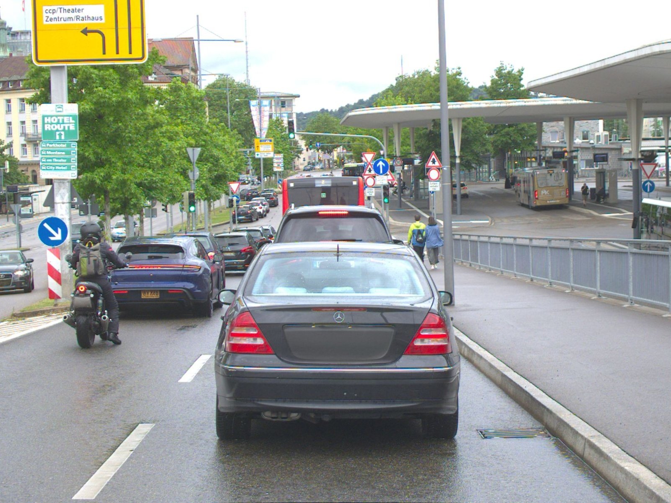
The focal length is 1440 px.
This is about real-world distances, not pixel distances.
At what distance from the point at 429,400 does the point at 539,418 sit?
2.39 meters

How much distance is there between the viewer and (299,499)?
26.3 ft

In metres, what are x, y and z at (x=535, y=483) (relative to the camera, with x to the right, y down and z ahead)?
(1.20, 1.38, 8.61)

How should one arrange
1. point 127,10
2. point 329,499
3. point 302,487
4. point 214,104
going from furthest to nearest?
point 214,104
point 127,10
point 302,487
point 329,499

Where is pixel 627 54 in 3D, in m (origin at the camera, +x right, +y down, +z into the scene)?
(9.82, -6.58, 48.37)

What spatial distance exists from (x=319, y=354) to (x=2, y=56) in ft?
69.4

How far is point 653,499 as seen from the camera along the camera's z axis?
24.6ft

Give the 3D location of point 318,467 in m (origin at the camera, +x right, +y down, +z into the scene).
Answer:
(-0.11, 1.38, 9.21)

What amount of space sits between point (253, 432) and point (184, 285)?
554 inches

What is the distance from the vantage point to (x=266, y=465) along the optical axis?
30.1 feet

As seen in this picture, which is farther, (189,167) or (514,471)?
(189,167)

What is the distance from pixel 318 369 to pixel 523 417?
2768mm

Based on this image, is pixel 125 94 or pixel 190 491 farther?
pixel 125 94

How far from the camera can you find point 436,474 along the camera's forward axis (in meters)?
8.89

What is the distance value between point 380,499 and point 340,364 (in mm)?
1211

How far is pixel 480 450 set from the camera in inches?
388

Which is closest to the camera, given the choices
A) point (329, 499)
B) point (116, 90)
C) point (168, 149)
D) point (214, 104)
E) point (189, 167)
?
point (329, 499)

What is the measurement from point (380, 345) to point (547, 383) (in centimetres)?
355

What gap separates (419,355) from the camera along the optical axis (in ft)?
30.5

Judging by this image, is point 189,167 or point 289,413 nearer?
point 289,413

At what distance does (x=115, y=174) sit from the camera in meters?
39.3

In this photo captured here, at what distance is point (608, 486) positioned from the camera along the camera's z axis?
8.62m

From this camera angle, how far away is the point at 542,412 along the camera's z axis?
11286 mm
